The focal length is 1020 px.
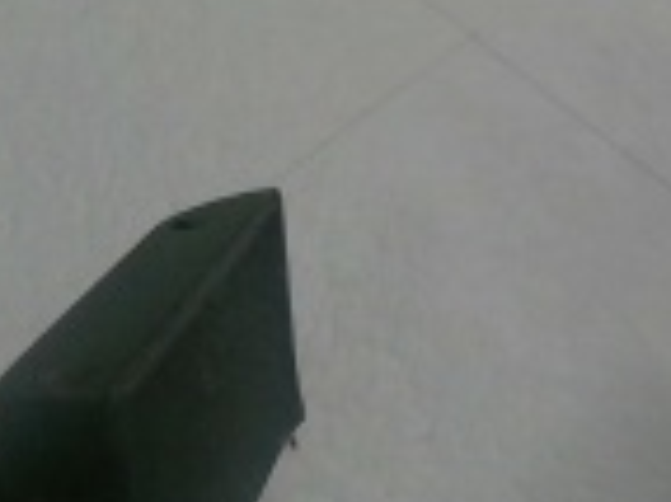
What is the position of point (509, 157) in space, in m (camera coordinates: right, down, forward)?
(0.028, -0.015, 0.162)

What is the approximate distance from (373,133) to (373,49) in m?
0.018

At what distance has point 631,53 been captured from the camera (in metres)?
0.169

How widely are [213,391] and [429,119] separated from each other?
94mm

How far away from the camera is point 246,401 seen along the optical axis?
0.091 metres

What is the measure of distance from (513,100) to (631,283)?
0.039m

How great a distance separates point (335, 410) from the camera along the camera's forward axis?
0.479 feet

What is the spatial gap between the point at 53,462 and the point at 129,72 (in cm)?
12.1

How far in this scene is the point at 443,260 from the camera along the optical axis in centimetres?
15.5

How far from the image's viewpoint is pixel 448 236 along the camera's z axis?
15.7cm

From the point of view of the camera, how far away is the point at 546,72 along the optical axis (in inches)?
6.69

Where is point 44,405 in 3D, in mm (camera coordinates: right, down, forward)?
(-18, 10, 70)

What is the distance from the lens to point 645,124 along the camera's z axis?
16.1cm

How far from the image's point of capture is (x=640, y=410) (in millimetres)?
138

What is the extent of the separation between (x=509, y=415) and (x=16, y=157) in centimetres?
9.0

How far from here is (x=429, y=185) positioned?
16.2 cm

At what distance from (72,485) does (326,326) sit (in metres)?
0.083

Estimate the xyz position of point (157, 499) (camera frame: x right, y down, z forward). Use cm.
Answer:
(-1.1, 1.7, 7.4)
